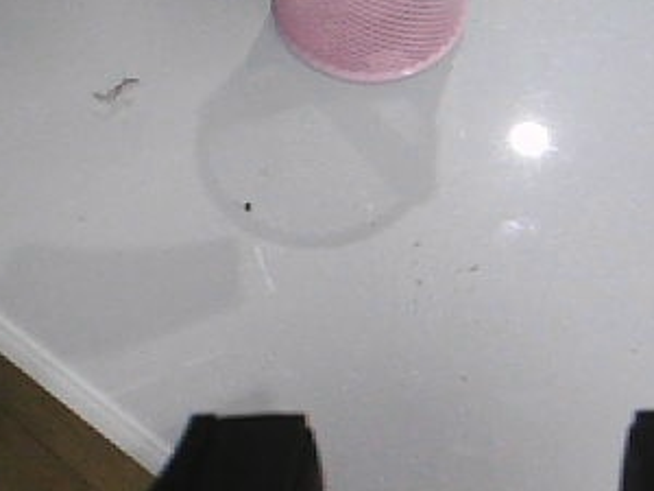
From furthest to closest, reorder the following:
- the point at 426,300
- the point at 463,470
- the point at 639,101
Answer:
the point at 639,101 > the point at 426,300 > the point at 463,470

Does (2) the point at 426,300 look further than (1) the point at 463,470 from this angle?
Yes

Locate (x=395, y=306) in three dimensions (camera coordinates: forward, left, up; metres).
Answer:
(0.388, -0.025, -0.022)

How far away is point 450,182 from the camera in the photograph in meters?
0.410

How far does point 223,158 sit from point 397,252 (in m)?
0.078

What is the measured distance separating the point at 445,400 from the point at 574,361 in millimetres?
48

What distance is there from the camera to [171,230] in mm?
406

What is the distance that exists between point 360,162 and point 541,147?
0.235ft

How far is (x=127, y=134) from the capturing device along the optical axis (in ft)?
1.397

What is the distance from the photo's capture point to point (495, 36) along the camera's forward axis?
440 mm

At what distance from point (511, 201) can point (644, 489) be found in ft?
1.016

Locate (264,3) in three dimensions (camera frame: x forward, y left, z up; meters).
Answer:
(0.453, 0.026, 0.102)

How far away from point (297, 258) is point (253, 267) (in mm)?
16

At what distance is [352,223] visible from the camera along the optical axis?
15.92 inches

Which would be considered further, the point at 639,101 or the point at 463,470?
the point at 639,101

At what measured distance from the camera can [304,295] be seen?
0.392 m

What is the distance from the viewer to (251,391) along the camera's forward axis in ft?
1.236

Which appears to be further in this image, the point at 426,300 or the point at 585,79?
the point at 585,79

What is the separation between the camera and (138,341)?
38.7 centimetres

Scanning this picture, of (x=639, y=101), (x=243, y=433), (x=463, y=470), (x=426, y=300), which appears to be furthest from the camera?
(x=639, y=101)

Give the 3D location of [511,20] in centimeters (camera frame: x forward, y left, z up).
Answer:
(44.4, -7.7, 9.5)

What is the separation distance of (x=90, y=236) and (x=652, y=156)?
0.216 metres

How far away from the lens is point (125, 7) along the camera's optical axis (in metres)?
0.454
